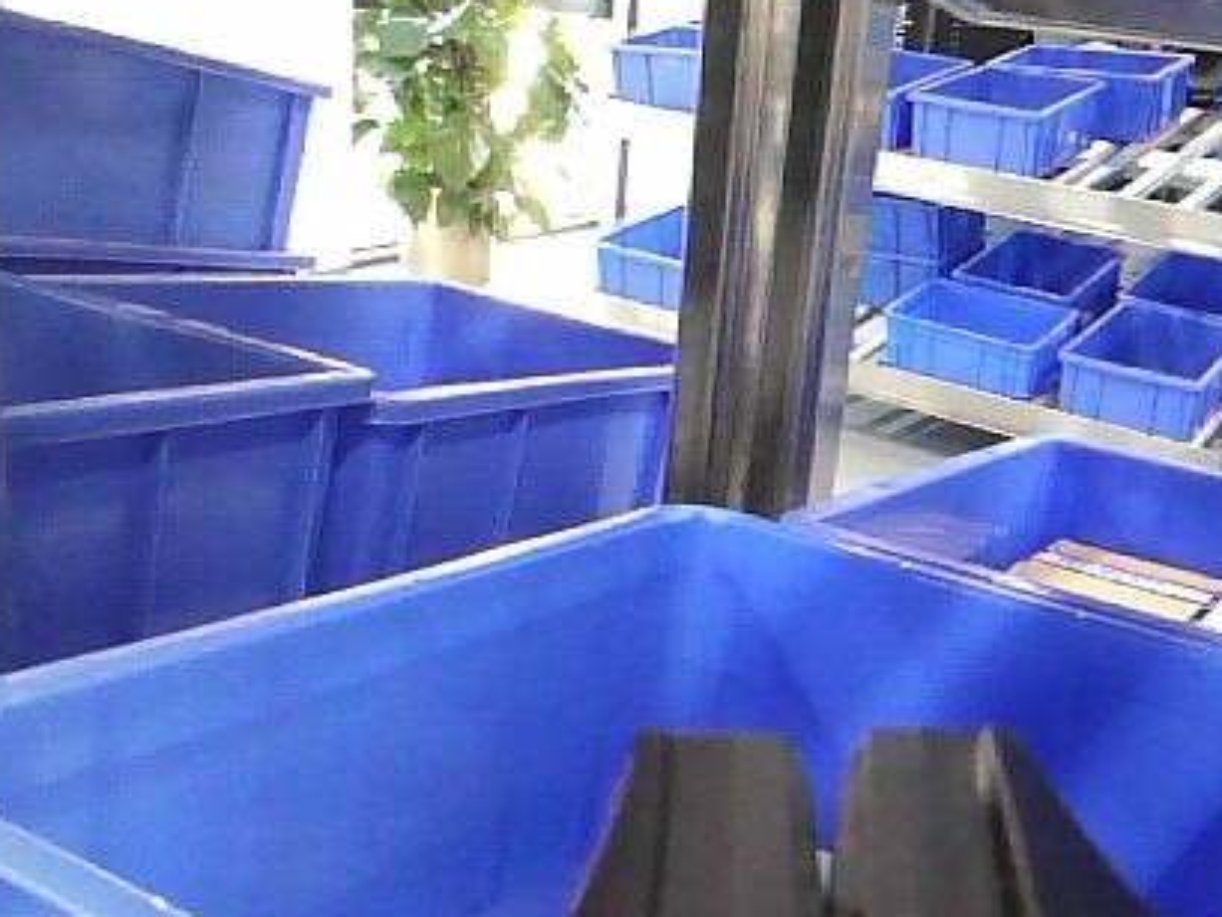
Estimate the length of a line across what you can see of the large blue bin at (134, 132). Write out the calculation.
Actual size ≈ 15.5 cm
Edge pixels: (109, 241), (155, 46)
Size in the image = √((155 − 109)² + (241 − 46)²) = 200 px
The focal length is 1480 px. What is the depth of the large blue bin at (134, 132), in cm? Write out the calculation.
Distance = focal length × actual size ÷ size in the image = 1480 × 15.5 ÷ 200 = 114.7 cm
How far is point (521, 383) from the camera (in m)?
0.87
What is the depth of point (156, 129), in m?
1.17
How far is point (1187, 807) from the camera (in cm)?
60.4
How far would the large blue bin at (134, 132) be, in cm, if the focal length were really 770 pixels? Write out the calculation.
Distance = focal length × actual size ÷ size in the image = 770 × 15.5 ÷ 200 = 59.7 cm
